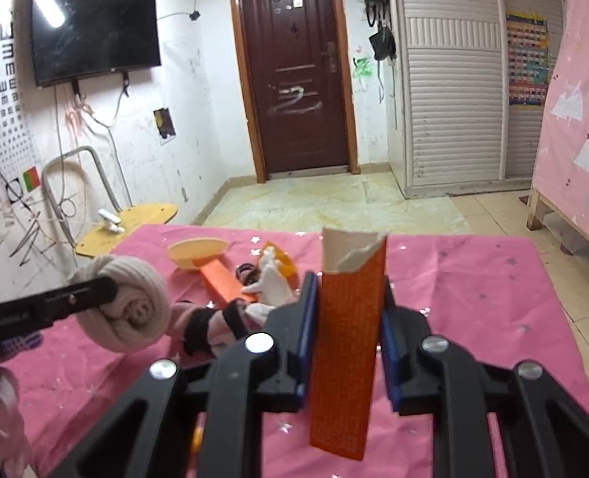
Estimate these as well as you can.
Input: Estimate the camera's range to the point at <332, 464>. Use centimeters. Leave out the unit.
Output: 16
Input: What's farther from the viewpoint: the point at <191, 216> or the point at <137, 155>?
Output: point at <191, 216>
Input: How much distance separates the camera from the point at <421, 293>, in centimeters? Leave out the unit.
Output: 28
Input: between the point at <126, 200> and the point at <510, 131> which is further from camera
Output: point at <510, 131>
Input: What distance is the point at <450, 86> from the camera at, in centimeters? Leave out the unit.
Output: 166
